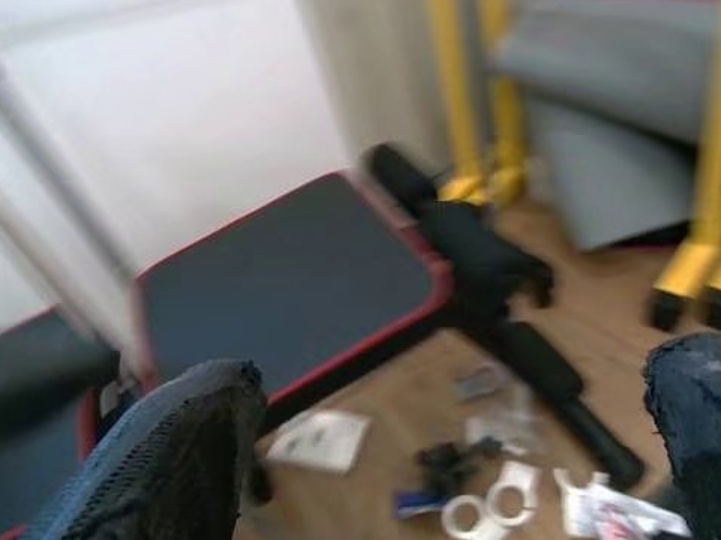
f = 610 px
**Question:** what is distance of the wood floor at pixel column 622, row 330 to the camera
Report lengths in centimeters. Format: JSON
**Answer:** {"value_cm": 98.3}

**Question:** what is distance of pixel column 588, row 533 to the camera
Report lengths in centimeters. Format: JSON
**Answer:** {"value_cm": 79.3}

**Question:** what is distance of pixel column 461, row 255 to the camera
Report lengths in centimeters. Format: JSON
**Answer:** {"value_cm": 55.2}

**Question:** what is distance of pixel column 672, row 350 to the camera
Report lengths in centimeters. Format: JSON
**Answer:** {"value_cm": 9.1}

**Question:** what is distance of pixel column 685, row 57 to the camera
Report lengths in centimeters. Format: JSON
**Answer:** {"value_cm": 87.7}

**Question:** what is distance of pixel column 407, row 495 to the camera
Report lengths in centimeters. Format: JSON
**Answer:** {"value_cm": 88.6}

